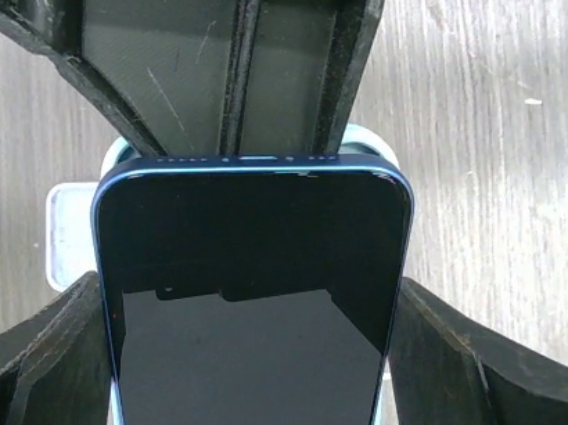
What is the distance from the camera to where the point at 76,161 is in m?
0.382

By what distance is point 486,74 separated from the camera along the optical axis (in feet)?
1.072

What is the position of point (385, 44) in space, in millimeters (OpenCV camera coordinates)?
(63, -104, 340)

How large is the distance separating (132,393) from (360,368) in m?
0.060

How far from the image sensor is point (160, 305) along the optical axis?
12.6cm

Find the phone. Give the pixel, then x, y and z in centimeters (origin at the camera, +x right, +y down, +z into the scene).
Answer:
(245, 356), at (-1.0, 3.6, 13.7)

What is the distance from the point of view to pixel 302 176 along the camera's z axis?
11.4cm

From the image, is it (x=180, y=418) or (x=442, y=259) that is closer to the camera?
(x=180, y=418)

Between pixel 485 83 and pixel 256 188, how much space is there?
0.257 m

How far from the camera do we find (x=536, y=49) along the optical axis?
32.1 cm

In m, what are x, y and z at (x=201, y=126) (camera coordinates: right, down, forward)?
(-0.018, -0.019, 0.118)

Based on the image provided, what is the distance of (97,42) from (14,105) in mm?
333

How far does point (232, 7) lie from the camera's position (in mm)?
109

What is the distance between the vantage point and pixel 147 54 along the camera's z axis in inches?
4.33

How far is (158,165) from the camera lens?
11.2cm

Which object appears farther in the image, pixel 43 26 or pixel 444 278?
pixel 444 278

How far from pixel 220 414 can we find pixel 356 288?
0.052 m

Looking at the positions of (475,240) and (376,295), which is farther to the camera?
(475,240)
